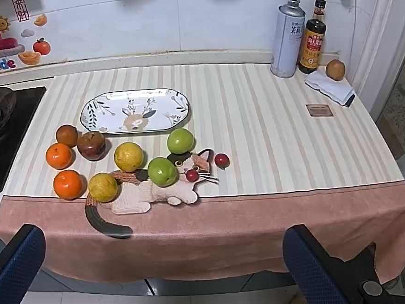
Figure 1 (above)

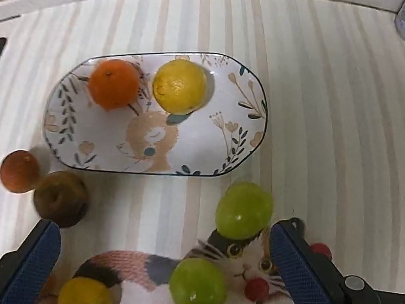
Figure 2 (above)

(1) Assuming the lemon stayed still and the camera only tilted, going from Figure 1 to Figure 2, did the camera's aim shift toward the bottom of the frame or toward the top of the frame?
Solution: Toward the bottom of the frame.
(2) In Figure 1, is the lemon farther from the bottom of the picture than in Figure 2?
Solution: No.
